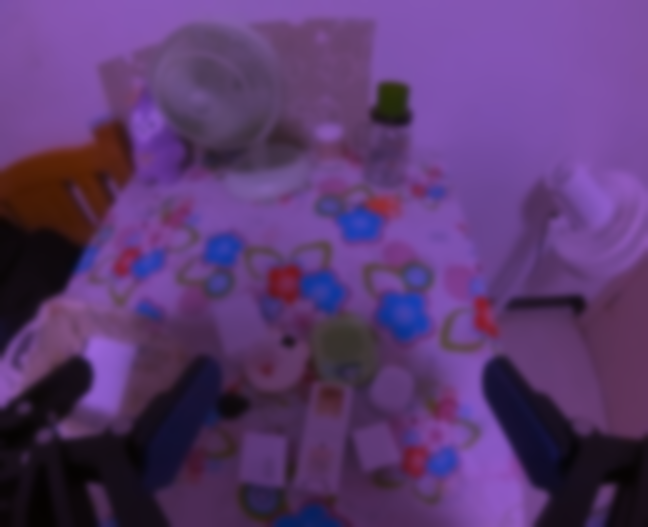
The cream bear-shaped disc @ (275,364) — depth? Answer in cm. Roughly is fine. 35 centimetres
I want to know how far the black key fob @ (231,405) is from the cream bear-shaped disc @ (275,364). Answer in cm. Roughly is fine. 7 centimetres
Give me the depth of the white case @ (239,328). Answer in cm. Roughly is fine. 35 centimetres
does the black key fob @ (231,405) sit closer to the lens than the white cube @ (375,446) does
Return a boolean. false
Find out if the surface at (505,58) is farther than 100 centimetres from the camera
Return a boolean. false
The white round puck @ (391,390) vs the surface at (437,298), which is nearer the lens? the white round puck @ (391,390)
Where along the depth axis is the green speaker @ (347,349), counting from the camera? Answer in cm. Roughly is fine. 36 centimetres
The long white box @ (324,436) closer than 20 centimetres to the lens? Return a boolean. false
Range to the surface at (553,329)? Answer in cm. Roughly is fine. 110 centimetres
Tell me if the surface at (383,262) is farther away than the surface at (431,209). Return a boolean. false
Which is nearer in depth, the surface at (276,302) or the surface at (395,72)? the surface at (276,302)
